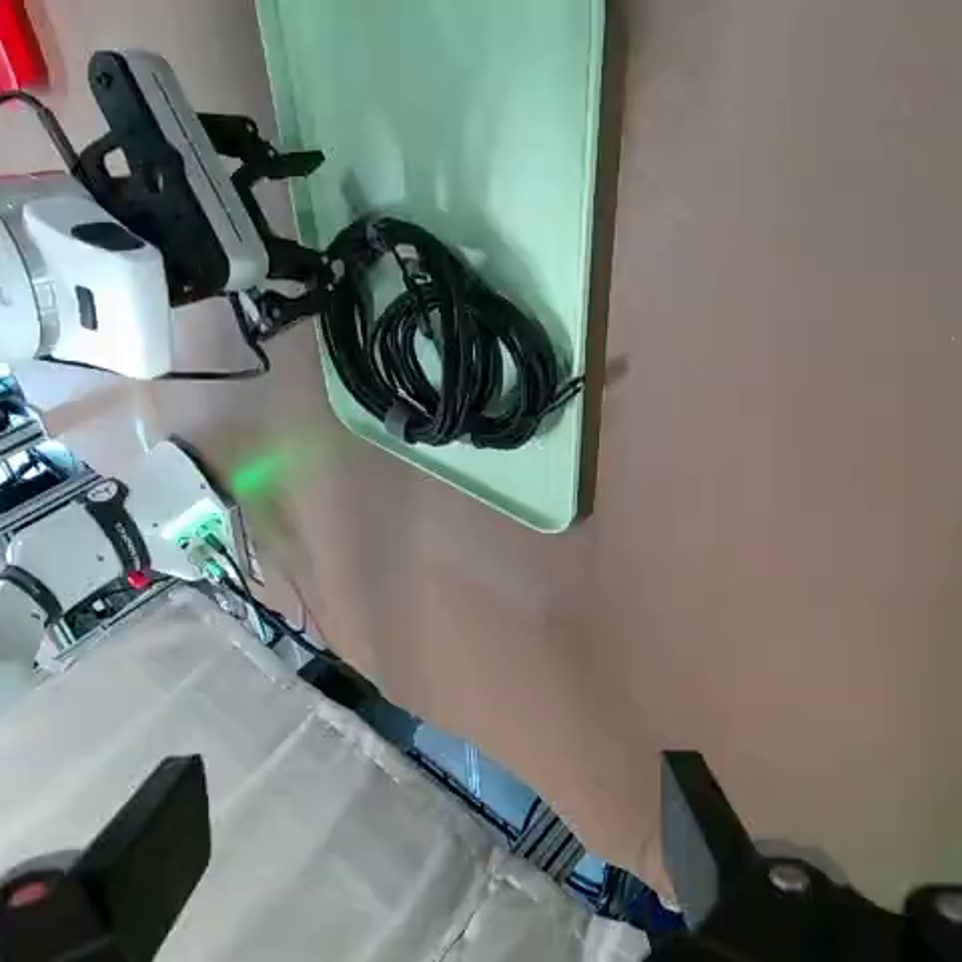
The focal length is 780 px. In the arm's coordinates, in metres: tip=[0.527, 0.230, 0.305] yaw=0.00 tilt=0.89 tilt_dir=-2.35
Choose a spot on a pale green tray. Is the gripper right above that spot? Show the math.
Pale green tray: at (451, 111)
Spot straight below the gripper: (927, 261)
Gap right in the picture ≈ -0.272 m
Gap up in the picture ≈ 0.018 m
Picture right, in the arm's axes = (cos(yaw), sin(yaw)) = (cos(0.00), sin(0.00)) = (1.000, 0.000)
Picture up, in the arm's axes = (-sin(yaw), cos(yaw)) = (0.000, 1.000)
Move = gap right · picture right + gap up · picture up = -0.272 · (1.000, 0.000) + 0.018 · (0.000, 1.000) = (-0.272, 0.018) m
Goal = tip + move = (0.527, 0.230) + (-0.272, 0.018) = (0.255, 0.248) m
Length of the move = √((-0.272)² + 0.018²) = 0.273 m
Lined up (within 0.02 m)? 0.273 ≥ 0.02, so no
